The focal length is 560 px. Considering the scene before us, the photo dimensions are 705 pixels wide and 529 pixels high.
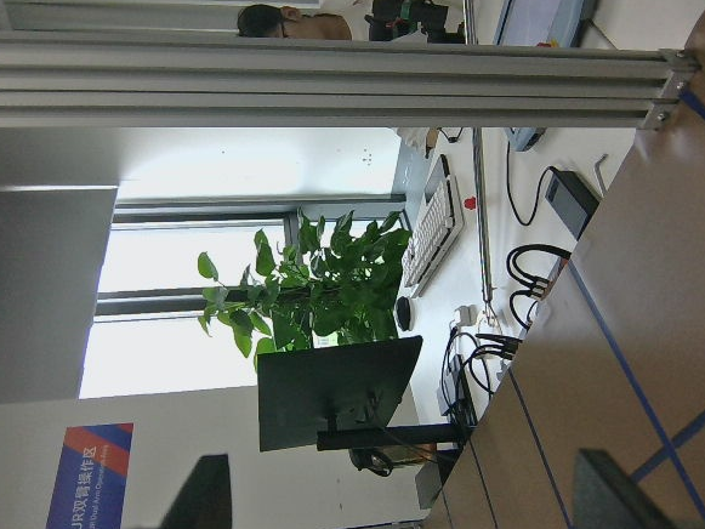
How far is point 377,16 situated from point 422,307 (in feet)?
2.48

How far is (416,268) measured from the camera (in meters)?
1.46

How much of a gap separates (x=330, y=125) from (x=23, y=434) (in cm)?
274.7

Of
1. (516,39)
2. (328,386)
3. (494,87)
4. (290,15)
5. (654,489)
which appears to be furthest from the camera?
(290,15)

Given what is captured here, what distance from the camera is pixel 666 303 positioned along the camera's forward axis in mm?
516

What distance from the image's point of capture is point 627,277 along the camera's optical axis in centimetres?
56.8

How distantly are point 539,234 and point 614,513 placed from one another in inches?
31.72

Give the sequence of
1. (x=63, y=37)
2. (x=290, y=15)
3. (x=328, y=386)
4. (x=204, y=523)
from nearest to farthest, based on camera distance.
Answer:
1. (x=204, y=523)
2. (x=63, y=37)
3. (x=328, y=386)
4. (x=290, y=15)

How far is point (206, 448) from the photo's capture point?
2609mm

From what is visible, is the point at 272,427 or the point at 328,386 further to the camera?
the point at 272,427

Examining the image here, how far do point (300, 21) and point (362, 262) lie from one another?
179.9cm

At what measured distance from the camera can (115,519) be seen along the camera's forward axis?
2371 mm

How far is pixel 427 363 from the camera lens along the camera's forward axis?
4.973 ft

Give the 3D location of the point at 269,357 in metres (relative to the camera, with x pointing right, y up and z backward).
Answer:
(-0.149, -0.167, -1.019)

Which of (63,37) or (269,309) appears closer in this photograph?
(63,37)

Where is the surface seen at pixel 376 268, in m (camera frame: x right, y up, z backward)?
(0.134, -0.023, -3.110)

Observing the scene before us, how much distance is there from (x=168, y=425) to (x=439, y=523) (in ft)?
5.92

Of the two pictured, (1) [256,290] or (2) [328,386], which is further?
(1) [256,290]

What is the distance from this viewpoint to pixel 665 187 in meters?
0.51

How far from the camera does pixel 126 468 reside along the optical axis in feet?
8.28

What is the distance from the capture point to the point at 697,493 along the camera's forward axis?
1.607 ft

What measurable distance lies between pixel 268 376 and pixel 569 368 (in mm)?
580

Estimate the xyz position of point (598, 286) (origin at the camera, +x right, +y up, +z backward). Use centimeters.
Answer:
(27.0, -2.5, -61.8)
